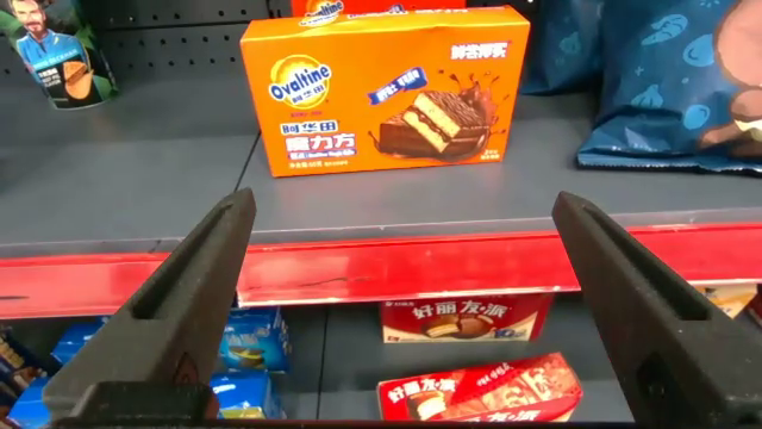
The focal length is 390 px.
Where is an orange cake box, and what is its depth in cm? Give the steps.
Location: (381, 89)
Opposite edges: (253, 99), (517, 81)
Size in the image = sqrt((517 - 253)^2 + (99 - 81)^2) = 265 px
Real size ≈ 17.7 cm
Distance from the camera = focal length * real size / size in the image = 390 * 17.7 / 265 = 26.0 cm
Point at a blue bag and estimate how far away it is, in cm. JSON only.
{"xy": [667, 84], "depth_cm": 26.1}
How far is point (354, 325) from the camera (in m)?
0.67
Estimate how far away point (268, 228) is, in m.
0.26
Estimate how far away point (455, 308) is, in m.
0.60
